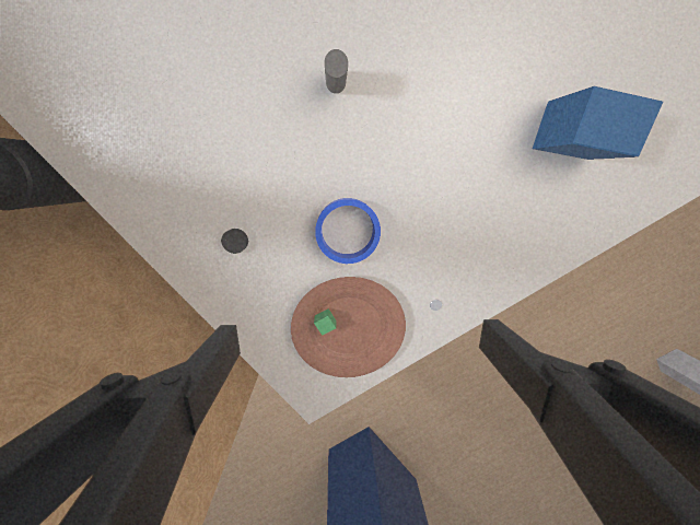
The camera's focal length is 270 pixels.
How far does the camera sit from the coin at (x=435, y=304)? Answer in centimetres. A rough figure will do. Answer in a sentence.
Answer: From where the picture was taken, the coin at (x=435, y=304) is about 45 cm away.
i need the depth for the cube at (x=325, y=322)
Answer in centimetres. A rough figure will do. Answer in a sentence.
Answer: The cube at (x=325, y=322) has a depth from the camera of 42 cm.
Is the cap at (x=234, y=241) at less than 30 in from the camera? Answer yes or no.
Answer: Yes.
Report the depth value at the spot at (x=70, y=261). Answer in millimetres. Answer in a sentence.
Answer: Looking through the camera, the spot at (x=70, y=261) is about 554 mm away.
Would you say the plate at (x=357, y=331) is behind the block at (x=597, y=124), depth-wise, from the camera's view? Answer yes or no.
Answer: Yes.
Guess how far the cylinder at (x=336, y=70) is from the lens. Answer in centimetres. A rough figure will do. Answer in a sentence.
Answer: The distance from the camera to the cylinder at (x=336, y=70) is 29 cm.
